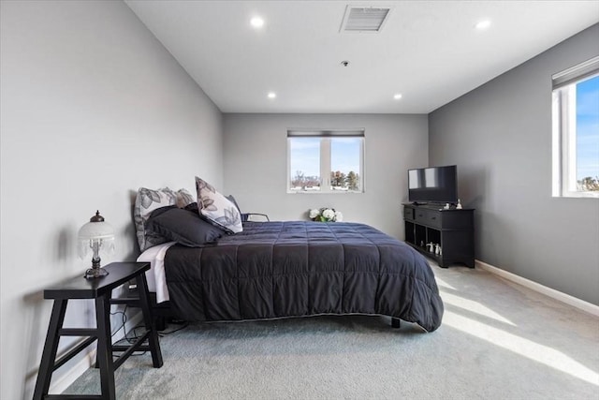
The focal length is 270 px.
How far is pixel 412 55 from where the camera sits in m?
2.91

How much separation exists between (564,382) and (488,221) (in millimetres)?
2503

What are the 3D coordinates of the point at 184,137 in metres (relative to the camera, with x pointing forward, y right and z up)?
(3.18, -1.34, 0.73)

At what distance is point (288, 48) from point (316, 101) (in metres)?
1.70

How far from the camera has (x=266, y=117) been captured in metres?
5.04

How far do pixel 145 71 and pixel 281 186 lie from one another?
3.07 metres

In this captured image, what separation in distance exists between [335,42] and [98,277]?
8.74ft

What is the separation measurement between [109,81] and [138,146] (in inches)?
20.8

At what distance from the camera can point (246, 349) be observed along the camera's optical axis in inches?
73.9

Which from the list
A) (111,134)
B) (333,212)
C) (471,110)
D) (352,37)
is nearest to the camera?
(111,134)

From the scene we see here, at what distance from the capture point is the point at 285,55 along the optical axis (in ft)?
9.41

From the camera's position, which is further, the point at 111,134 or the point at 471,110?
the point at 471,110

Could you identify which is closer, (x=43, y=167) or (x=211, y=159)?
(x=43, y=167)

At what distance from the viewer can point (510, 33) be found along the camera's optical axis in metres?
2.49

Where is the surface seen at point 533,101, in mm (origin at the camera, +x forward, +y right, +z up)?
(2977, 2568, 1076)

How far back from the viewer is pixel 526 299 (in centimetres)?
271

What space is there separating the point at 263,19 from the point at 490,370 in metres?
2.99

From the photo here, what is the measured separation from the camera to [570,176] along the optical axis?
271 cm

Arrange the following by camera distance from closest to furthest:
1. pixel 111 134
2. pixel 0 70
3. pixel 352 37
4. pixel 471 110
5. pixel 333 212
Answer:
pixel 0 70
pixel 111 134
pixel 352 37
pixel 471 110
pixel 333 212

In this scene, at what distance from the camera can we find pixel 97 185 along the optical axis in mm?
1756

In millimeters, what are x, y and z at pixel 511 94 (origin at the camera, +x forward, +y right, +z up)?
(3266, 2547, 1271)

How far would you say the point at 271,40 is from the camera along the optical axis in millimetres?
2570

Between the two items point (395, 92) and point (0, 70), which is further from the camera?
point (395, 92)
